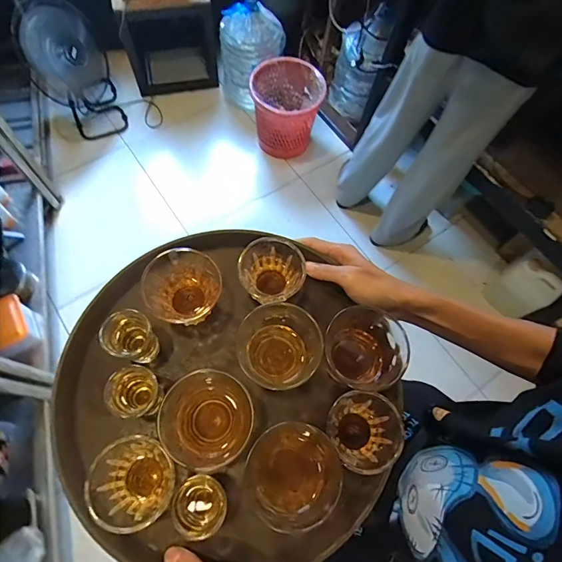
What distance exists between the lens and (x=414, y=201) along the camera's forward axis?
1.599m

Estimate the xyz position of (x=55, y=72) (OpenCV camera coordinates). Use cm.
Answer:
(-93.6, -86.7, 157.4)

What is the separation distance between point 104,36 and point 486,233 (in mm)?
1906

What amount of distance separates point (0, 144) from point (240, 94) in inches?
41.11

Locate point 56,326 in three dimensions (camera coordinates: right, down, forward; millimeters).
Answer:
(-870, 176, 1467)

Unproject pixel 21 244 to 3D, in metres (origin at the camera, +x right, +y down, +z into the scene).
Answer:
(-0.980, -0.140, 1.433)

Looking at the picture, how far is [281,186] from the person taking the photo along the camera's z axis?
5.752ft

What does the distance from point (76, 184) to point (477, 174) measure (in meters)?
1.659

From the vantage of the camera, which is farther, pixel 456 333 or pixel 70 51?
pixel 70 51

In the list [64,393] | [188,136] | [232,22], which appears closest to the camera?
[64,393]

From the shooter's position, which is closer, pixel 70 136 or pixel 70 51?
pixel 70 51

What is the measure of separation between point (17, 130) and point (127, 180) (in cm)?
48.5

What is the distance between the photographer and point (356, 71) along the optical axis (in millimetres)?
1672

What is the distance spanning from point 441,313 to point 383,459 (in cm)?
16.7

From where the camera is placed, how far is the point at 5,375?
1.028 meters

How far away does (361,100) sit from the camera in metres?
1.810

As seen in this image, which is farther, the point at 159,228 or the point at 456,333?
the point at 159,228

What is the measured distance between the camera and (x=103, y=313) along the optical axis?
15.48 inches

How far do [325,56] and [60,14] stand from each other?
1.204m

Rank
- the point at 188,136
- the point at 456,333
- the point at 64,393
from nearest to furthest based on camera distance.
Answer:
the point at 64,393, the point at 456,333, the point at 188,136

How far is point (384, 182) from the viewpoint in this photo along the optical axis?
72.69 inches

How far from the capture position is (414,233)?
66.84 inches

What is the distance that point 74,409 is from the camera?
37.2cm
